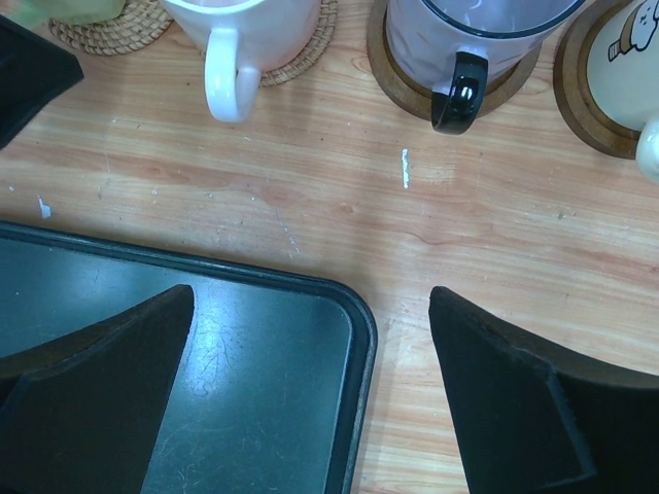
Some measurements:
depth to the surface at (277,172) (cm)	27.1
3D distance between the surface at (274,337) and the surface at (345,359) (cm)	5.1
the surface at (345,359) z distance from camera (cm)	27.3
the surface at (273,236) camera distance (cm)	27.3
